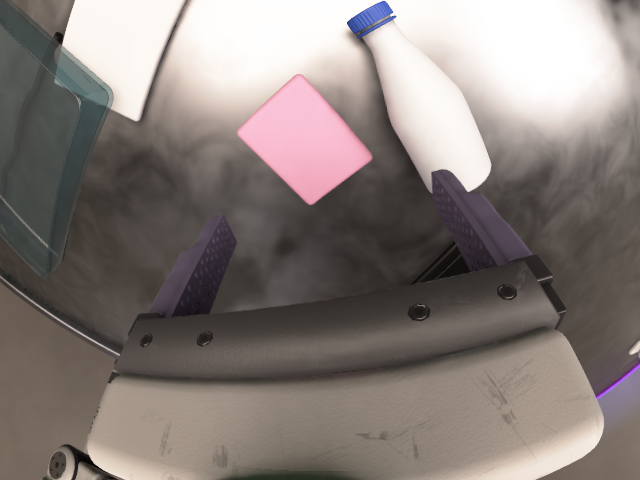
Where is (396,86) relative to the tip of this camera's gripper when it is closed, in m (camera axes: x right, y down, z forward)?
(0.043, -0.078, 0.009)

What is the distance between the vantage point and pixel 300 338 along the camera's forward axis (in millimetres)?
60

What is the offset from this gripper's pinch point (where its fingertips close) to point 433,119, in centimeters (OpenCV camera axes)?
(6.5, -5.7, 0.8)

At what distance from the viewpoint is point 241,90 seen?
0.662ft

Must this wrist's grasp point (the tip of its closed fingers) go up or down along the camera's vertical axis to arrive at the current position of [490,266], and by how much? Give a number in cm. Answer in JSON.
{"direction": "down", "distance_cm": 2.5}

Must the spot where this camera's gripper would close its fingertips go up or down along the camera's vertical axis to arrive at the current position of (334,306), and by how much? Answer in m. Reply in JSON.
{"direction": "down", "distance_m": 0.032}

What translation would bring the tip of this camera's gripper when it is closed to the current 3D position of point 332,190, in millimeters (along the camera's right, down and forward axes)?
(7, -26, 100)

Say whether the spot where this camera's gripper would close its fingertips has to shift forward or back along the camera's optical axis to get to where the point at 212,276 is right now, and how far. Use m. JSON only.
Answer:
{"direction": "back", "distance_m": 0.022}

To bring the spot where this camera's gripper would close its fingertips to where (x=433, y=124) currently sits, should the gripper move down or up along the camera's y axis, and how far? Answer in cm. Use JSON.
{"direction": "up", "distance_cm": 5.4}

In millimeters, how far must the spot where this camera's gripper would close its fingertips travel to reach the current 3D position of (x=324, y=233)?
126

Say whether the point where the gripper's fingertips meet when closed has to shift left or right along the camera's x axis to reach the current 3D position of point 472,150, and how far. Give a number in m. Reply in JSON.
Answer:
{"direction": "right", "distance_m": 0.097}

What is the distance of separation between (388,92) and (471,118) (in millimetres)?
59

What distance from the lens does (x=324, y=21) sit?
0.17 metres

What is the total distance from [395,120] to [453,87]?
4.5 cm

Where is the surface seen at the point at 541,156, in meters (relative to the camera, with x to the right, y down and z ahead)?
(0.213, -0.080, 0.219)

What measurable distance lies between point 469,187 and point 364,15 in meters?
0.13

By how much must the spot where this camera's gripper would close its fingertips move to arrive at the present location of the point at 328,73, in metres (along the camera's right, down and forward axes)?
(0.002, -0.107, 0.042)

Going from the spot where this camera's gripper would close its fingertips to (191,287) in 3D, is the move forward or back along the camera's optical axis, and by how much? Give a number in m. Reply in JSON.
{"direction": "back", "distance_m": 0.041}

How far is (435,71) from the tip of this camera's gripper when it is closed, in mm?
111

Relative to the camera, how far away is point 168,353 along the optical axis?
0.06 m
